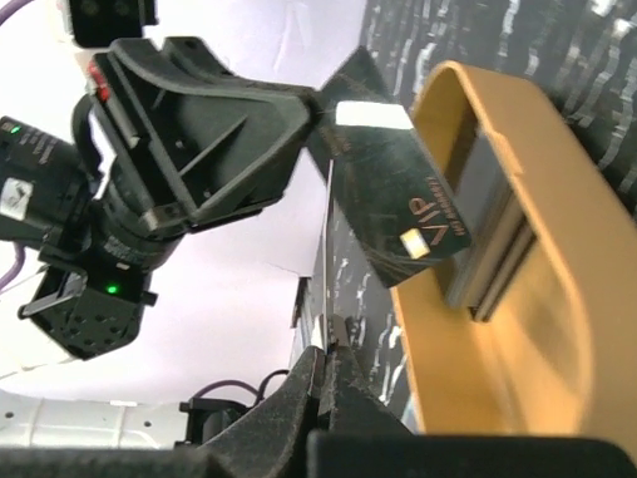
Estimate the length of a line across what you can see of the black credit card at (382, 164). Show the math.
Real size ~ 4.1 cm
Endpoints: (332, 194), (421, 142)
Size in pixels = sqrt((421 - 332)**2 + (194 - 142)**2) = 103 px
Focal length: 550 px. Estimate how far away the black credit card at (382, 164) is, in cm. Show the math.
Distance from the camera = focal length * real size / size in pixels = 550 * 4.1 / 103 = 21.9 cm
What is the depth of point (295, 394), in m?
0.103
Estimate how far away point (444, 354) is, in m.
0.239
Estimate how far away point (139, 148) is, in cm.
27.2
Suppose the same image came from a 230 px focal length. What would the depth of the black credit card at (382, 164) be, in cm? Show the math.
Distance from the camera = focal length * real size / size in pixels = 230 * 4.1 / 103 = 9.2 cm
